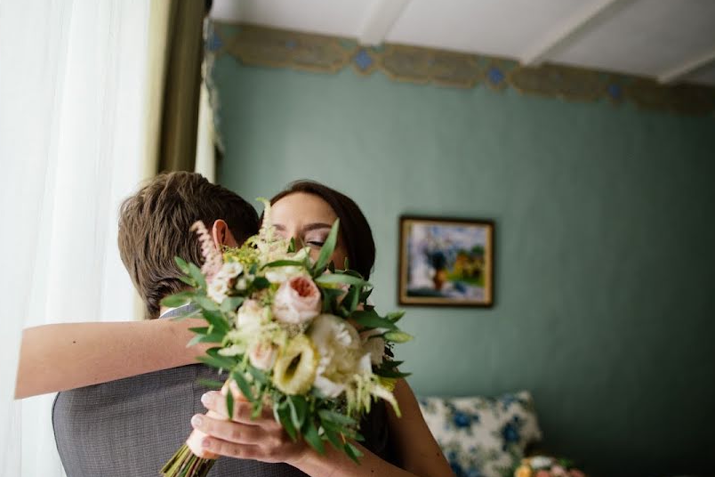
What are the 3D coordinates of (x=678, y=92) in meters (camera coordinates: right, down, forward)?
(2.85, -1.30, 4.56)

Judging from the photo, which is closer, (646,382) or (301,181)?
(301,181)

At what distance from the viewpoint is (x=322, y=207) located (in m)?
1.68

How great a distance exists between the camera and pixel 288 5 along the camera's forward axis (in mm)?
3449

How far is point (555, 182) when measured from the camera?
167 inches

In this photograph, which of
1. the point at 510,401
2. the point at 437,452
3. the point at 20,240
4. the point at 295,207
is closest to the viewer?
the point at 20,240

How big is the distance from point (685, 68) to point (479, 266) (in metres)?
2.36

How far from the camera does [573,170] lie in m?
4.29

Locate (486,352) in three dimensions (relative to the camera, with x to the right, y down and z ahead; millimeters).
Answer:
(994, 883, 4018)

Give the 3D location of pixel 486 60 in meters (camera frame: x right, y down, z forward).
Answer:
(1.04, -1.45, 4.16)

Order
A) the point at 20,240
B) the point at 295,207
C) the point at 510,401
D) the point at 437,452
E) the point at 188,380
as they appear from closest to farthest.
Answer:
the point at 20,240 < the point at 188,380 < the point at 437,452 < the point at 295,207 < the point at 510,401

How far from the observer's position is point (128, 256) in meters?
1.10

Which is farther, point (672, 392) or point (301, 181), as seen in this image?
point (672, 392)

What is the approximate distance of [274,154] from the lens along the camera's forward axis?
12.4ft

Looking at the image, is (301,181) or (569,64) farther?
(569,64)

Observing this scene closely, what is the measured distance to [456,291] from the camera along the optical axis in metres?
3.96

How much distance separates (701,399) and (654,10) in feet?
10.5

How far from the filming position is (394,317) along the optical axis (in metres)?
0.83

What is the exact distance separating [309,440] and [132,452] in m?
0.38

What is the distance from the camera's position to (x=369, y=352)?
83cm

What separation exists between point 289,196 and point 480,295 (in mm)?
2633

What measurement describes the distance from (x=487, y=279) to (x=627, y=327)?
1.35 meters

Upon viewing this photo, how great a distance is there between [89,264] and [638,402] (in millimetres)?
4465
